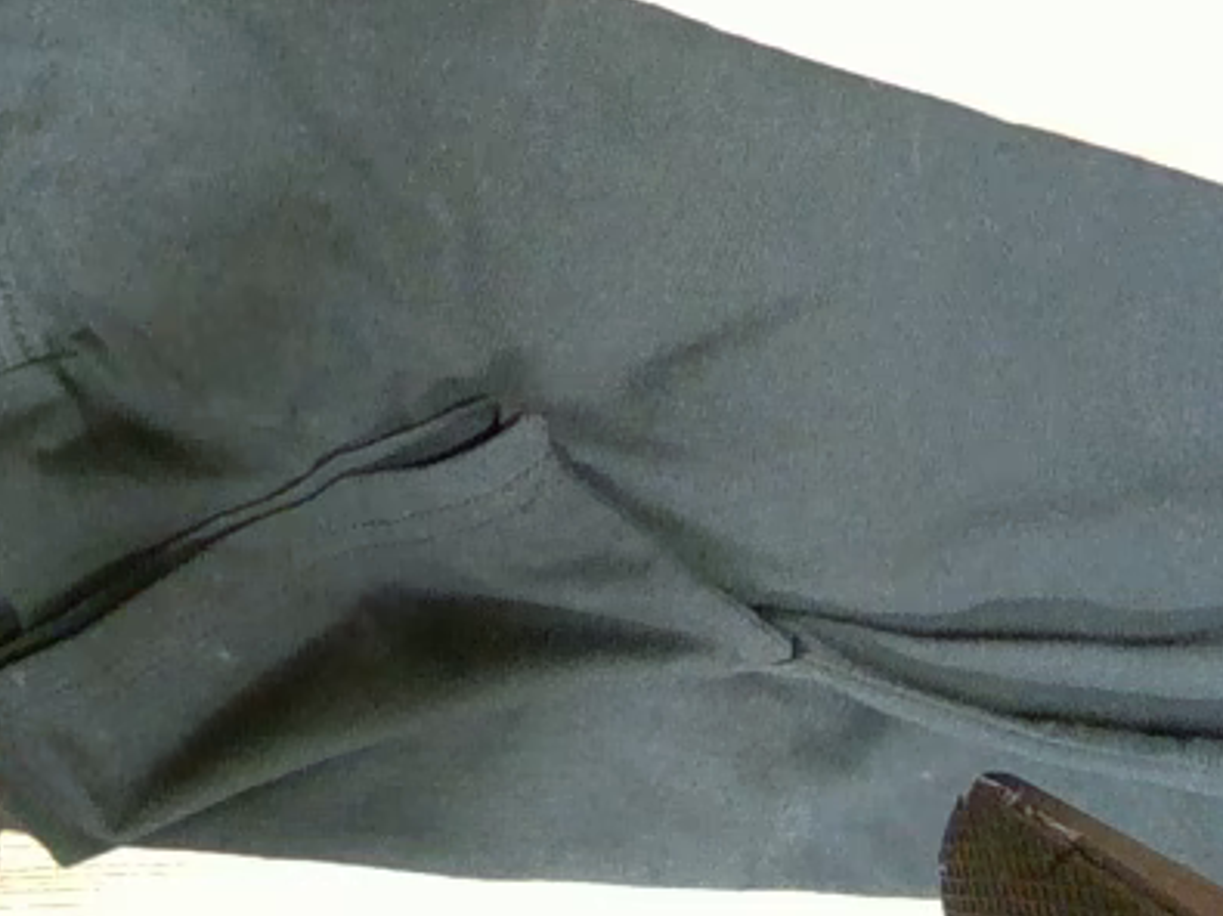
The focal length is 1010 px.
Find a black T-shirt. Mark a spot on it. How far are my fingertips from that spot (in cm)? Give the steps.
Where the fingertips would meet: pixel (467, 809), depth ≈ 9.5 cm
Black T-shirt: pixel (614, 447), depth ≈ 24.6 cm
Forward = object depth − fingertip depth = 24.6 − 9.5 = 15.1 cm
Right of the fingertips ≈ 3.4 cm
Down from the fingertips ≈ -3.5 cm
Total distance = √(forward² + right² + down²) = √(15.1² + 3.4² + (-3.5)²) = 15.9 cm
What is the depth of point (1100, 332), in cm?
24.7
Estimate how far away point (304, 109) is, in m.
0.229
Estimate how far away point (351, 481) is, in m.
0.244
